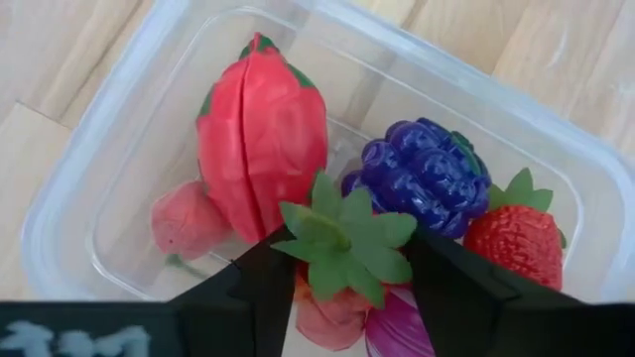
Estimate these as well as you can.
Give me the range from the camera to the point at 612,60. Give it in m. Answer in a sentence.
Measured from the camera, the point at 612,60 is 0.168 meters away.
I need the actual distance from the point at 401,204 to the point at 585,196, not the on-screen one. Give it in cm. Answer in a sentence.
The point at 585,196 lies at a distance from the point at 401,204 of about 12.2 centimeters.
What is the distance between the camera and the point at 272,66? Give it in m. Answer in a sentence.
The point at 272,66 is at a depth of 0.107 meters.
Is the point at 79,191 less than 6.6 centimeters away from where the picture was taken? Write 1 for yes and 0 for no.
0
